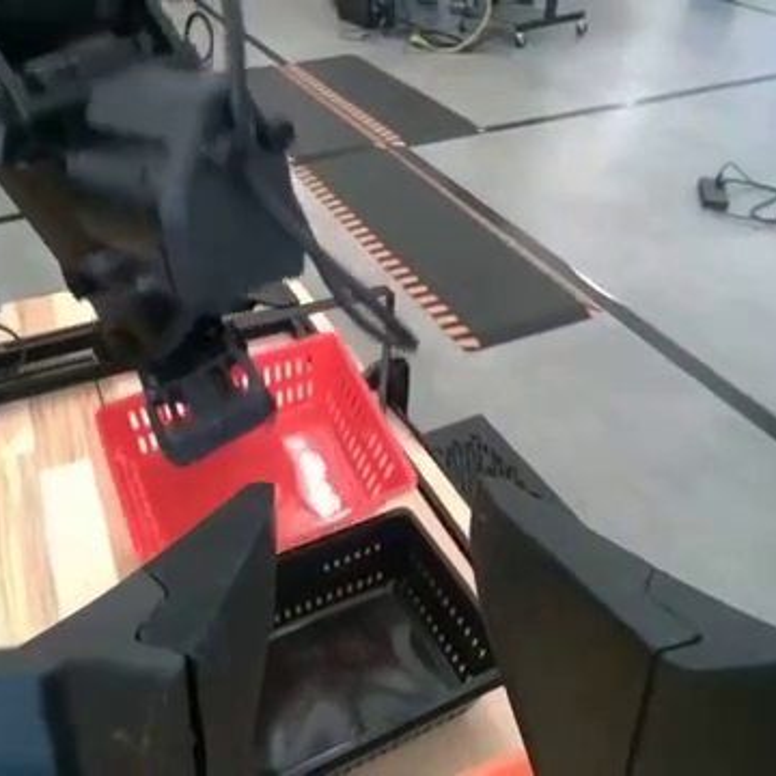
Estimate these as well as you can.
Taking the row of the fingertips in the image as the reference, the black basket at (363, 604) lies below it.
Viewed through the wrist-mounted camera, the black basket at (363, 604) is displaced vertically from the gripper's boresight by 22 cm down.
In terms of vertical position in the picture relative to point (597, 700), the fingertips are further up.
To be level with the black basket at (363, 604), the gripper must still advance 27 cm.
